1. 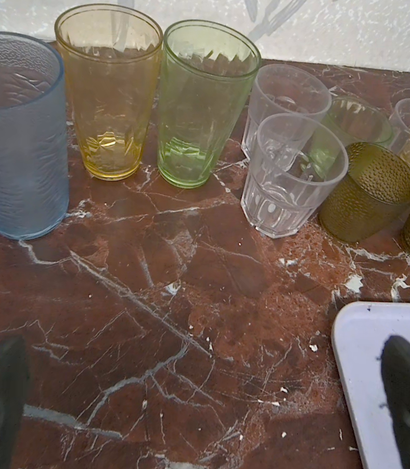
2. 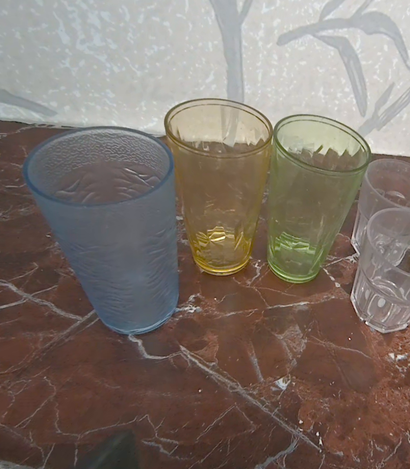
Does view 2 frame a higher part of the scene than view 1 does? yes
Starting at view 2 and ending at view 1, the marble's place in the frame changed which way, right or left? left
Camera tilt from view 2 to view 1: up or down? down
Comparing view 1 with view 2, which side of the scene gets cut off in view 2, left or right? right
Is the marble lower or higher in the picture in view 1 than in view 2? higher
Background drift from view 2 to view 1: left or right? left
